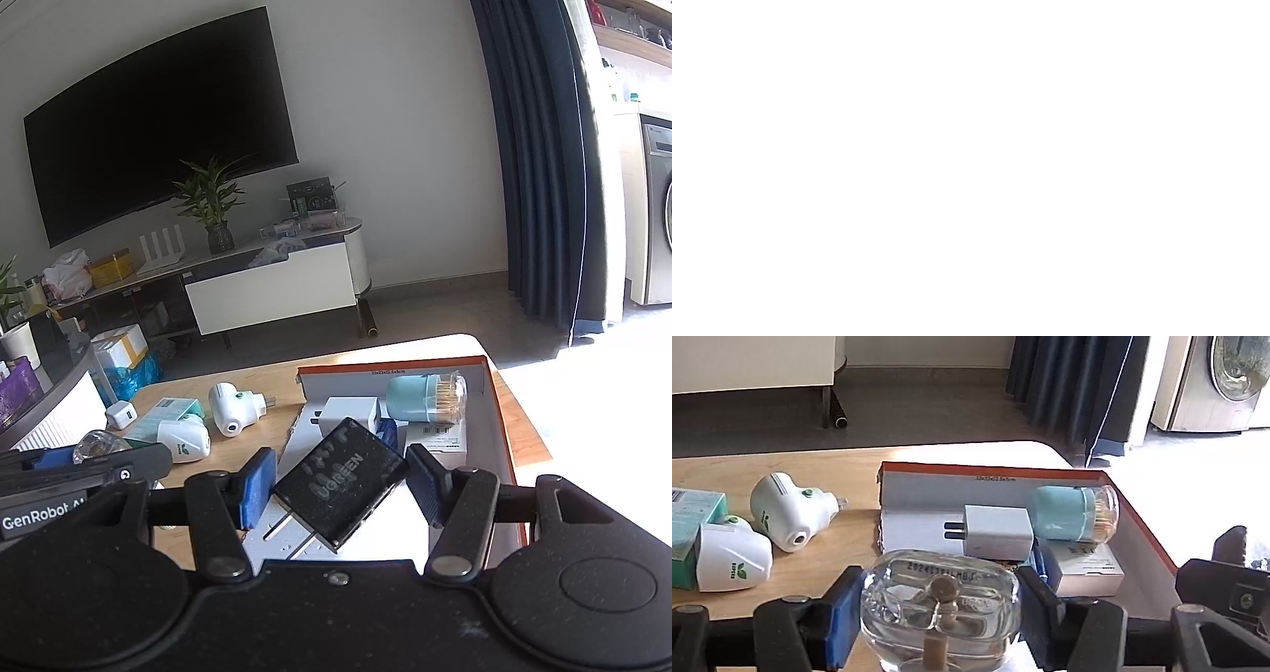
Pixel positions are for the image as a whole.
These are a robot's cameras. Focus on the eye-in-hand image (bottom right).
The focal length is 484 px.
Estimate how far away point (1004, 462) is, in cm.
57.5
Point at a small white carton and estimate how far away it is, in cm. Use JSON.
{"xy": [1089, 569], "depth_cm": 36.6}
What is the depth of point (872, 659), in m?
0.302
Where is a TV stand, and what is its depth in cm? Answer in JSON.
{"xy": [724, 337], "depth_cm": 110.4}
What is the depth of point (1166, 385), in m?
1.715
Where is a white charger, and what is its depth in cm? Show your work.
Position in the image: (999, 530)
Edge pixels: (964, 531), (1034, 536)
Span in the image = sqrt((1034 - 964)**2 + (536 - 531)**2) = 70 px
Real span ~ 5.1 cm
Distance from the camera = focal length * real span / span in the image = 484 * 5.1 / 70 = 35.3 cm
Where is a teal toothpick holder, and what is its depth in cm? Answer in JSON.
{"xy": [1073, 514], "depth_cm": 37.2}
